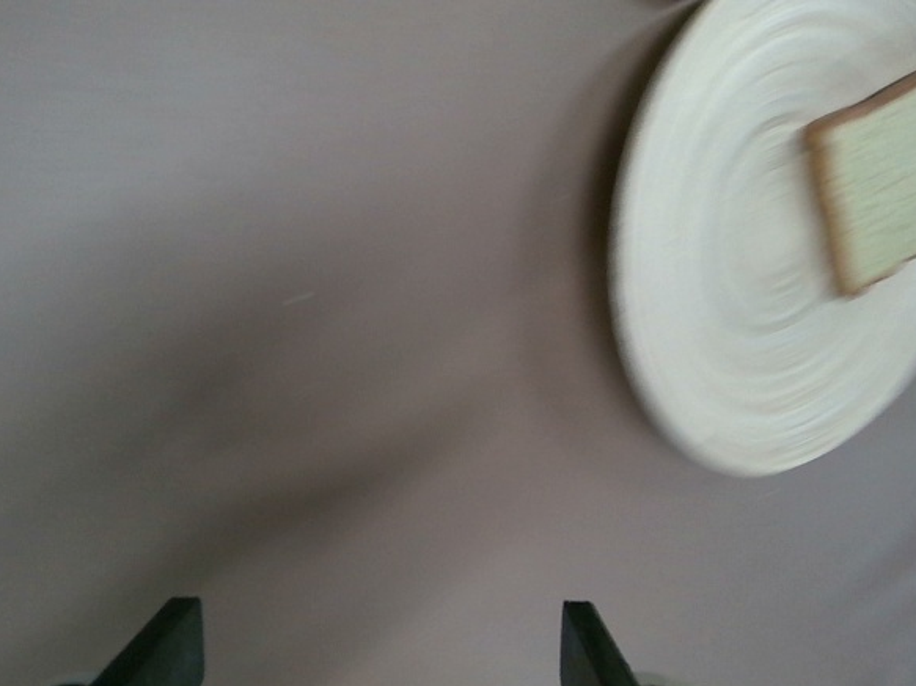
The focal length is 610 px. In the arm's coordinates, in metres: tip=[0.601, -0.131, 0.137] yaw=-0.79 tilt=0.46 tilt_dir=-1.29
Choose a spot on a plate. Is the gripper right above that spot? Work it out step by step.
Plate: at (758, 368)
Where the gripper would land: (282, 437)
Gap right in the picture ≈ 0.305 m
Gap up in the picture ≈ -0.004 m
Picture right, in the arm's axes = (cos(yaw), sin(yaw)) = (cos(-0.79), sin(-0.79)) = (0.704, -0.710)
Picture up, in the arm's axes = (-sin(yaw), cos(yaw)) = (0.710, 0.704)
Move = gap right * picture right + gap up * picture up = 0.305 * (0.704, -0.710) + (-0.004) * (0.710, 0.704) = (0.212, -0.219) m
Goal = tip + move = (0.601, -0.131) + (0.212, -0.219) = (0.813, -0.350) m
Distance to move = sqrt(0.212^2 + (-0.219)^2) = 0.305 m
Lined up (within 0.02 m)? 0.305 >= 0.02, so no
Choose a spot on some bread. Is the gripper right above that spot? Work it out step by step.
Bread: at (866, 145)
Where the gripper would land: (282, 437)
Gap right in the picture ≈ 0.342 m
Gap up in the picture ≈ 0.131 m
Picture right, in the arm's axes = (cos(yaw), sin(yaw)) = (cos(-0.79), sin(-0.79)) = (0.704, -0.710)
Picture up, in the arm's axes = (-sin(yaw), cos(yaw)) = (0.710, 0.704)
Move = gap right * picture right + gap up * picture up = 0.342 * (0.704, -0.710) + 0.131 * (0.710, 0.704) = (0.334, -0.151) m
Goal = tip + move = (0.601, -0.131) + (0.334, -0.151) = (0.935, -0.282) m
Distance to move = sqrt(0.334^2 + (-0.151)^2) = 0.367 m
Lined up (within 0.02 m)? 0.367 >= 0.02, so no
